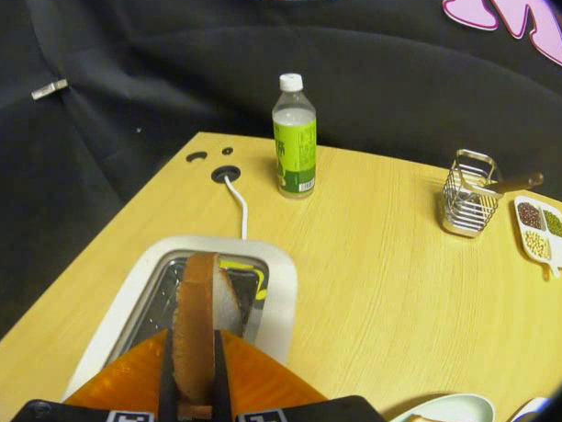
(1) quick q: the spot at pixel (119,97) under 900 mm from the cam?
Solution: yes
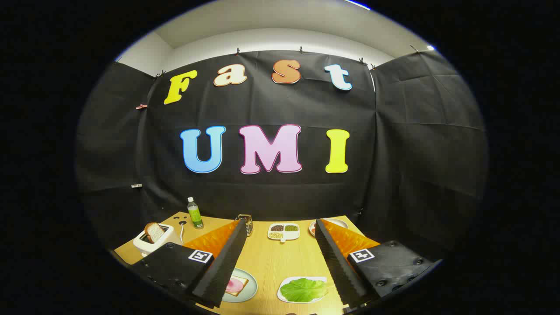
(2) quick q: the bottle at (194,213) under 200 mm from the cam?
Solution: no
